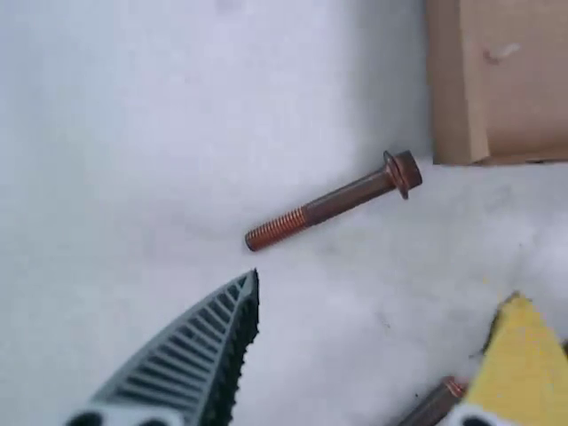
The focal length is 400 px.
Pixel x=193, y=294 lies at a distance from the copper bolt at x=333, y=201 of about 8.2 cm.
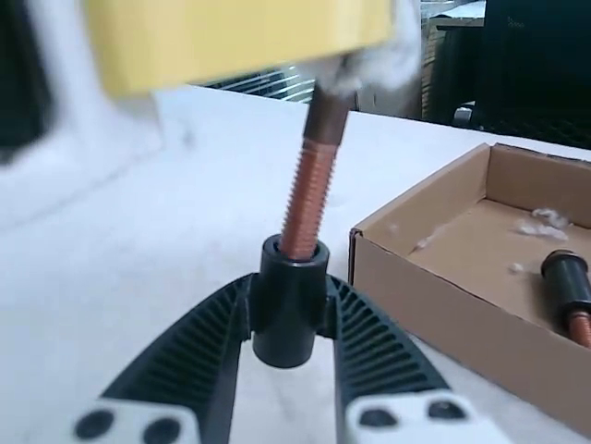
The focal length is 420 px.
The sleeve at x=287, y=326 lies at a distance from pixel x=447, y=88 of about 152.2 cm.
